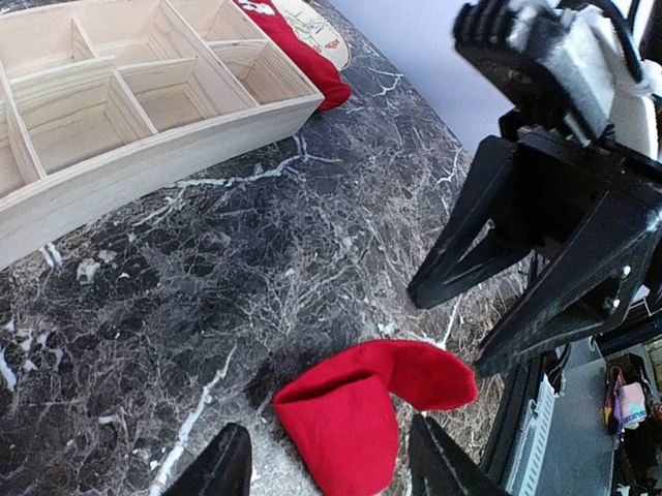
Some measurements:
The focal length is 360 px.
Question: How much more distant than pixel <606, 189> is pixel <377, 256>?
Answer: ~22.4 centimetres

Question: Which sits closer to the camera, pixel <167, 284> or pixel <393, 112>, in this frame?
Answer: pixel <167, 284>

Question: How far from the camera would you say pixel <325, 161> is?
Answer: ~33.4 centimetres

